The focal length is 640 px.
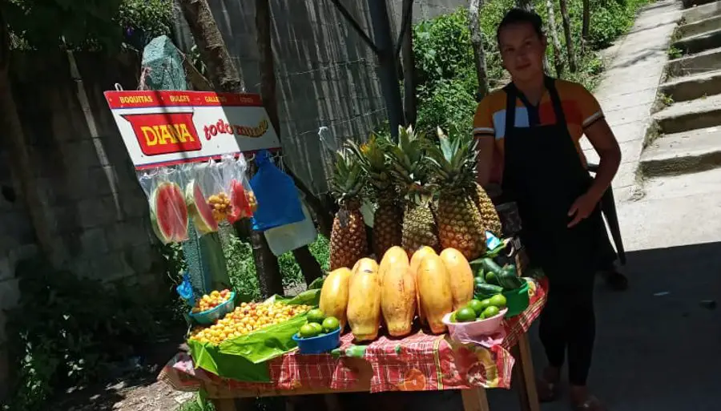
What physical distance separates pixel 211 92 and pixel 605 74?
851cm

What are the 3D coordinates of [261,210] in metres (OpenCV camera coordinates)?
(-0.51, 0.02, 3.31)

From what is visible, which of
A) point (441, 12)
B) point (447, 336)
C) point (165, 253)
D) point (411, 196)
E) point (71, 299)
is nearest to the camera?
point (447, 336)

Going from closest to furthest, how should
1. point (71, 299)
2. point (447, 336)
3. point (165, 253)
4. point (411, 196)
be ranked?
point (447, 336), point (411, 196), point (71, 299), point (165, 253)

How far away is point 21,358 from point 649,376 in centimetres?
428

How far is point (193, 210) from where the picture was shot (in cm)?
288

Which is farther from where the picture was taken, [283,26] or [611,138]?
[283,26]

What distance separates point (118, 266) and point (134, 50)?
202 centimetres

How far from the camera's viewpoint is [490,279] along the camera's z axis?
251cm

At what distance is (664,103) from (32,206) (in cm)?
751

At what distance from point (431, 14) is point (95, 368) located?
10.8 m

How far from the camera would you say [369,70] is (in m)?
10.4

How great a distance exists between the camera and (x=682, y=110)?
25.6ft

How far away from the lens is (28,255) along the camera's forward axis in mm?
5023

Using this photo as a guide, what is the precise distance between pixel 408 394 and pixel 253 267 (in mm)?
2822

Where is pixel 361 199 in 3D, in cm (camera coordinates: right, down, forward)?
(1, -3, 302)

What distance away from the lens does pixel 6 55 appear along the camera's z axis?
4910mm

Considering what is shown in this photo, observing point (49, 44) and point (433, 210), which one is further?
point (49, 44)

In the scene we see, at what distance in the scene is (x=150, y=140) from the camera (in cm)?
272

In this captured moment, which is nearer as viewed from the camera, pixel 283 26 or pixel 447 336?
pixel 447 336

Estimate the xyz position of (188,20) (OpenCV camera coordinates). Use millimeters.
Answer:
(-983, -1059, 3645)

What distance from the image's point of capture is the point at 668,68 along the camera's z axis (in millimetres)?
9078

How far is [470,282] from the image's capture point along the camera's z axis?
251 cm
